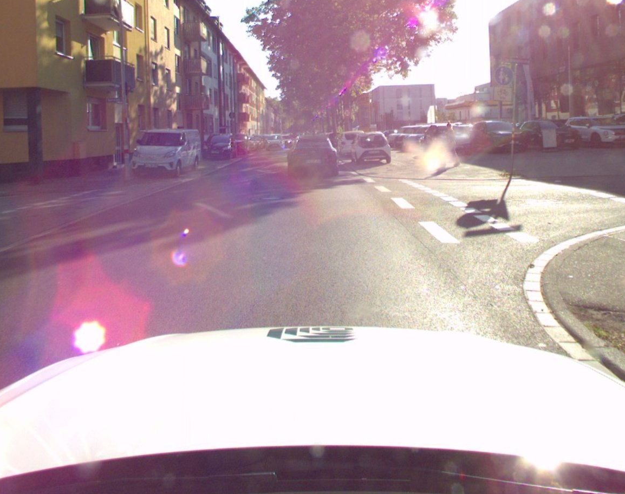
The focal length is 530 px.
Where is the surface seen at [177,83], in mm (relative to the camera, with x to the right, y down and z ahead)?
(-9919, -11693, 36839)

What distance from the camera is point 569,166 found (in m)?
17.6

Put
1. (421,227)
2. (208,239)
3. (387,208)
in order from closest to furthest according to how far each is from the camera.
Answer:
(208,239)
(421,227)
(387,208)

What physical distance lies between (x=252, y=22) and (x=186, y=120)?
9.34 m

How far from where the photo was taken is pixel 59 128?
1934 centimetres

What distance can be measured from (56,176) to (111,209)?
9.85 m

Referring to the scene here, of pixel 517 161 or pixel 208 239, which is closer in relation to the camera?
pixel 208 239

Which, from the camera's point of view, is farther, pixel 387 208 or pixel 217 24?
pixel 217 24

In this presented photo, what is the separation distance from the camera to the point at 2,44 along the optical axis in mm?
16784

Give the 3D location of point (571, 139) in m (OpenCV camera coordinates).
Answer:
(13.10, -5.36, 26.30)

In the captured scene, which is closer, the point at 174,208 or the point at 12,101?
the point at 174,208

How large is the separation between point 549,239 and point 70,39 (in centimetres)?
1922

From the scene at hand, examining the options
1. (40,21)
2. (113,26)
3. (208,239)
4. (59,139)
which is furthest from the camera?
(113,26)

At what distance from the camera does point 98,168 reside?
75.8ft

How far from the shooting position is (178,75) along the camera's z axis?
122 feet

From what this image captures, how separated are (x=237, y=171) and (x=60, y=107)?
7.31 metres

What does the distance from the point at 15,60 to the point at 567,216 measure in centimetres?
1745

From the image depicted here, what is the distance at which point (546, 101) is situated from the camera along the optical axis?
147ft

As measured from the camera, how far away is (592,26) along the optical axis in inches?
1370

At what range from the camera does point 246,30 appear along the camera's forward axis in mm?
33518

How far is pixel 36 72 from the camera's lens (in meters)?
17.0

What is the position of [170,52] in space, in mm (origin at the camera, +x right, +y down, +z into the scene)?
(-9928, -13248, 34588)

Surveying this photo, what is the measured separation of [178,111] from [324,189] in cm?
2726
